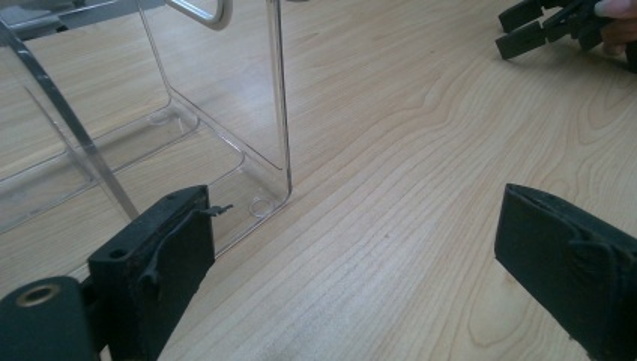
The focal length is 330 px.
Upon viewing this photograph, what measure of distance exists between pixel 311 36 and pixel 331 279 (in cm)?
28.3

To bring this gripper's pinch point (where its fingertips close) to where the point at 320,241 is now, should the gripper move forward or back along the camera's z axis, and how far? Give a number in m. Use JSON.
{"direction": "forward", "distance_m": 0.074}

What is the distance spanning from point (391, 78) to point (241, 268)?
0.22 meters

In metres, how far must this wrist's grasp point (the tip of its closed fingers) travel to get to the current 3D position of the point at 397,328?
0.08

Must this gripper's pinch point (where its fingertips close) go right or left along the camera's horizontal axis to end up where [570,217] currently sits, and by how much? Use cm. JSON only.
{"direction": "right", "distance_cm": 4.5}

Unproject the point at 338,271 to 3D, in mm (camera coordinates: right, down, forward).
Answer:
(11, 49, 175)

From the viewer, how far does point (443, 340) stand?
0.15 metres

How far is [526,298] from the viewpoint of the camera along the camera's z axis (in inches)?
6.63

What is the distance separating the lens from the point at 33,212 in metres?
0.19

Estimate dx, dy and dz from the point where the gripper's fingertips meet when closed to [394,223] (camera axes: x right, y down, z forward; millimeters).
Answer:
(36, 20, 85)

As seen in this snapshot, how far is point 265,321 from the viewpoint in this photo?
0.512 feet

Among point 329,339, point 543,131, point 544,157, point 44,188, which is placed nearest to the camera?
point 329,339

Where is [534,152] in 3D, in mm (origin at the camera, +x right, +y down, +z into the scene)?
(164, -21, 245)

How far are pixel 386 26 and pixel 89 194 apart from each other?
0.35 metres

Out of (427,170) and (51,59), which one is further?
(51,59)

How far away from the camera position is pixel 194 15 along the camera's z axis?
0.16 metres

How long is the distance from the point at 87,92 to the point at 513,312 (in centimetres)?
34.8

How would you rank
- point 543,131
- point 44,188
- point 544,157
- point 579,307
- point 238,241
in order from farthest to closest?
point 543,131 → point 544,157 → point 44,188 → point 238,241 → point 579,307

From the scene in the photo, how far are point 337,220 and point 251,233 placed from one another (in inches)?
2.02

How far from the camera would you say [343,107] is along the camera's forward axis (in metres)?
0.27

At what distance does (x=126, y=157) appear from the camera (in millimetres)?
226

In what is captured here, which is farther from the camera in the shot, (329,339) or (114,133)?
(114,133)

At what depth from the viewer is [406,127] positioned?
0.851ft

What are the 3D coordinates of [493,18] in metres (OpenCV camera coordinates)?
(0.230, -0.211, 0.423)

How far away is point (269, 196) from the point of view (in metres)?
0.21

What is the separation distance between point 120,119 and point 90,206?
8.7 cm
